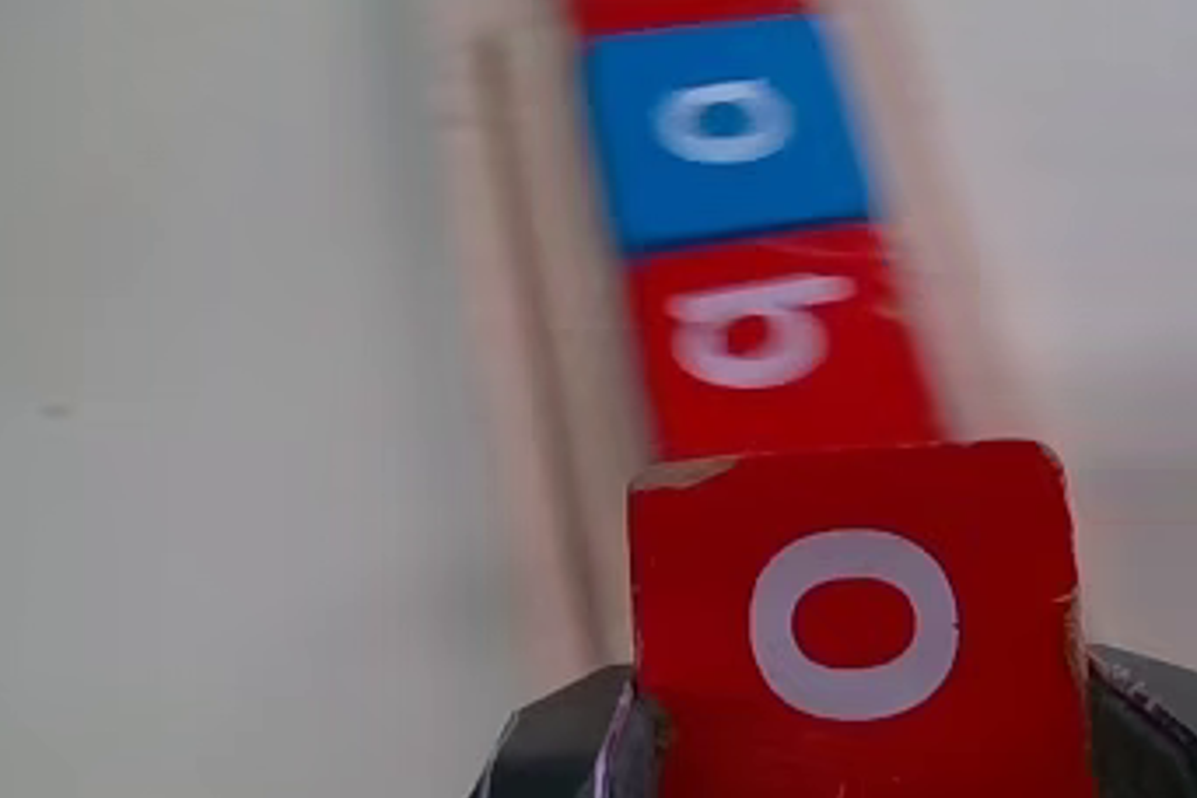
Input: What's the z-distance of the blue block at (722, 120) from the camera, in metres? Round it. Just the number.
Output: 0.17
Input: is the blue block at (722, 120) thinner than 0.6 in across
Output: No
